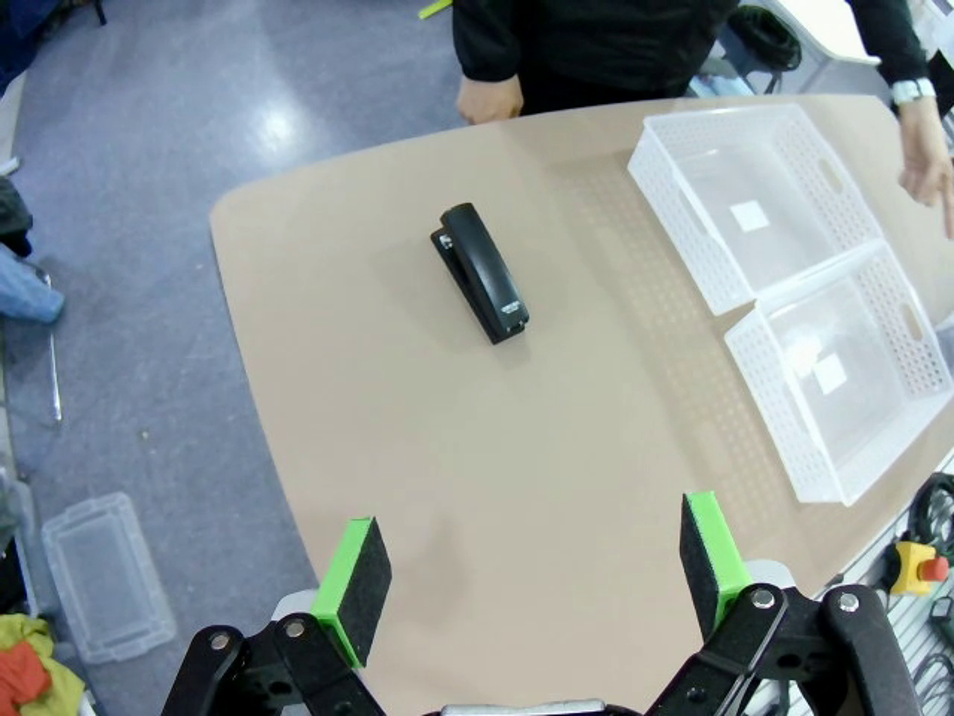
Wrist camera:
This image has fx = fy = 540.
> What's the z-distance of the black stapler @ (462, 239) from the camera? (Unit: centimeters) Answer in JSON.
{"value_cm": 43.6}
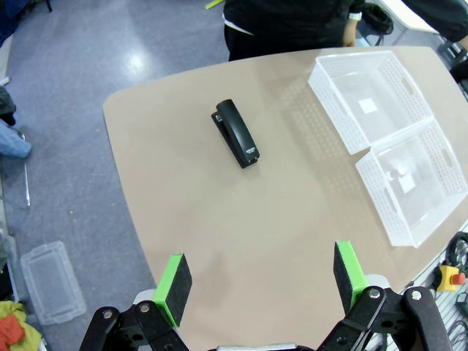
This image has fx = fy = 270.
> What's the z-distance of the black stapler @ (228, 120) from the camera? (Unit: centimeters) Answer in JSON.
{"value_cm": 43.6}
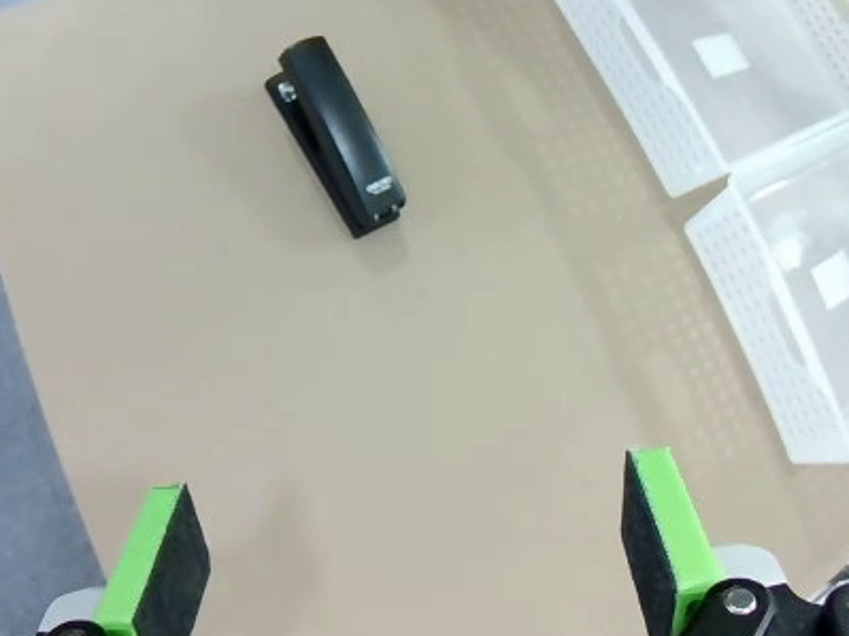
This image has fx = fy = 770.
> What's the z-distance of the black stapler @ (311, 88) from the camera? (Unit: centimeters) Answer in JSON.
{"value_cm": 43.6}
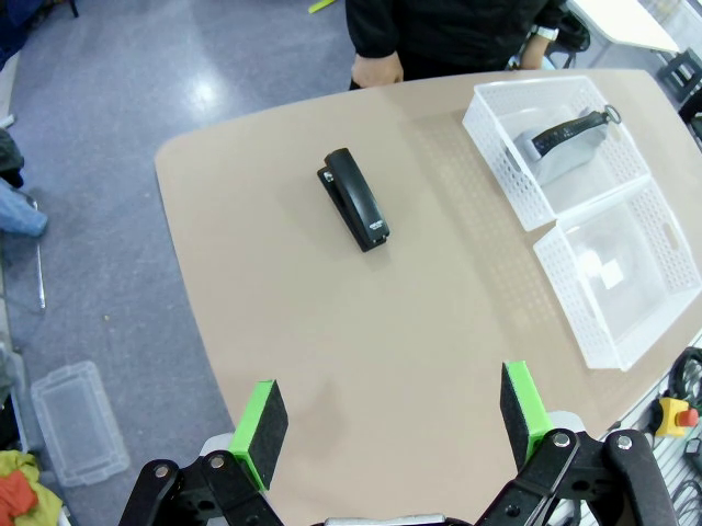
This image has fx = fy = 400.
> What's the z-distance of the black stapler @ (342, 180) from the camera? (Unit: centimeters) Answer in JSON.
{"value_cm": 43.7}
